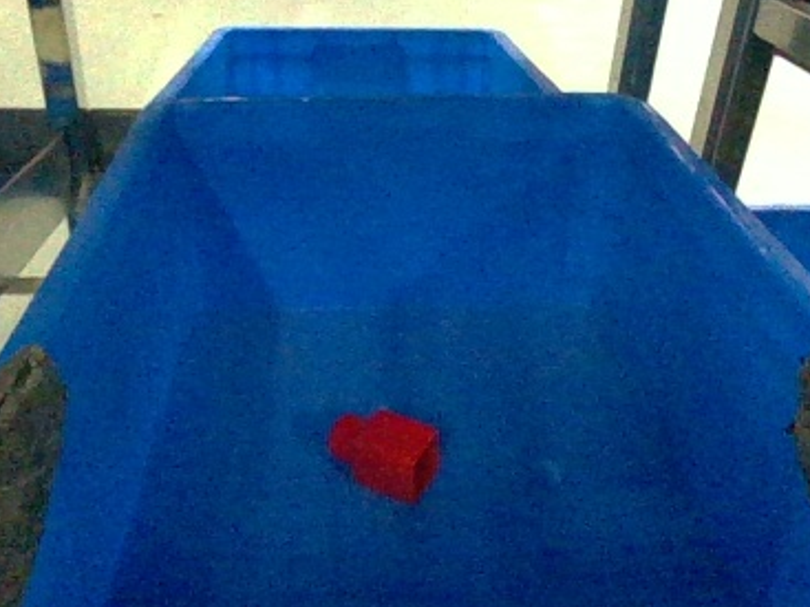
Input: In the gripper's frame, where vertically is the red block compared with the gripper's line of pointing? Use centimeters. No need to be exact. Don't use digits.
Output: down thirty-one centimetres
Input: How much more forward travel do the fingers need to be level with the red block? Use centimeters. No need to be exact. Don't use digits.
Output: twenty-eight centimetres
